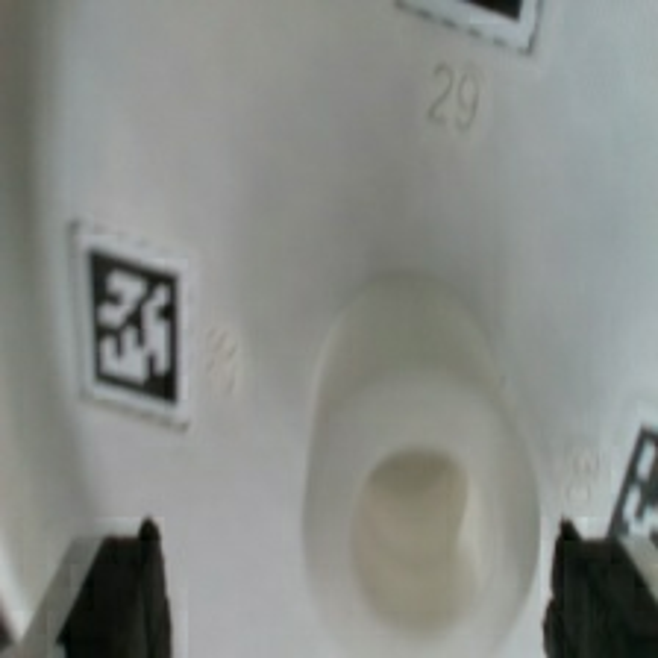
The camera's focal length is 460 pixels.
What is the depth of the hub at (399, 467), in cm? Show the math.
True size ≈ 3.9 cm
Opposite edges: (309, 467), (530, 467)
Apparent size = 530 − 309 = 221 px
Distance = focal length × true size / apparent size = 460 × 3.9 / 221 = 8.1 cm
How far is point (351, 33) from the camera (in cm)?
8.8
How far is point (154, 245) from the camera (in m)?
0.10
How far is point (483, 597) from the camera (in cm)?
9.1
